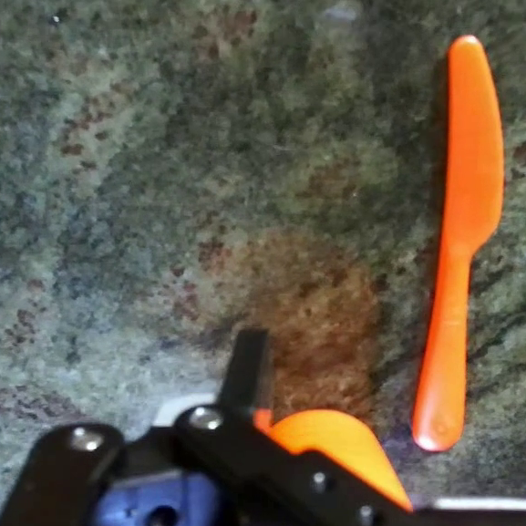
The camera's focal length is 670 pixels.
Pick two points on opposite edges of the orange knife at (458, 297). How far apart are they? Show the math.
Actual span ~ 16.9 cm
Edge pixels: (443, 450), (483, 46)
Span in pixels = sqrt((483 - 443)**2 + (450 - 46)**2) = 406 px
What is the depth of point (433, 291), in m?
0.271
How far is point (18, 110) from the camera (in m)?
0.224
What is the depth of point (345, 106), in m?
0.236
